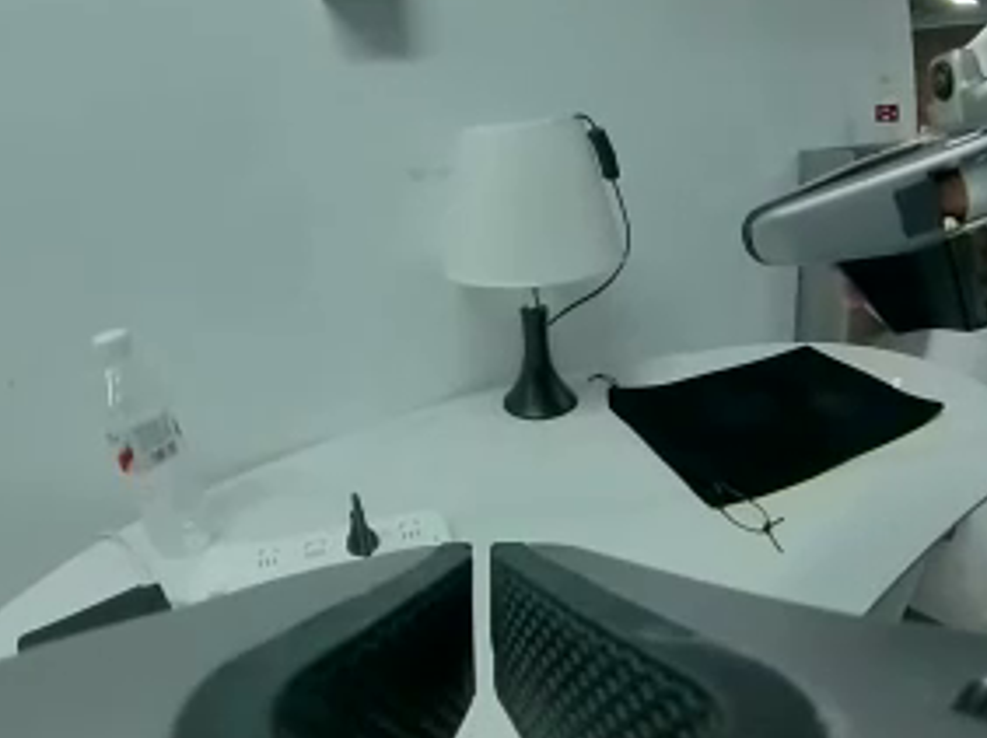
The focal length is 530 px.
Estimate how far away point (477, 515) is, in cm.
48.0
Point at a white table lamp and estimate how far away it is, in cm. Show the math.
Location: (533, 222)
Endpoints: (454, 279), (618, 260)
Span in pixels = sqrt((618 - 454)^2 + (279 - 260)^2) = 165 px
True span ≈ 17.8 cm
Depth = focal length * true span / span in pixels = 530 * 17.8 / 165 = 57.2 cm
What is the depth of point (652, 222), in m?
0.868
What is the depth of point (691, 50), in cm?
85.5
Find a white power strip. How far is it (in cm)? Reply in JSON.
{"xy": [232, 564], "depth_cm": 40.2}
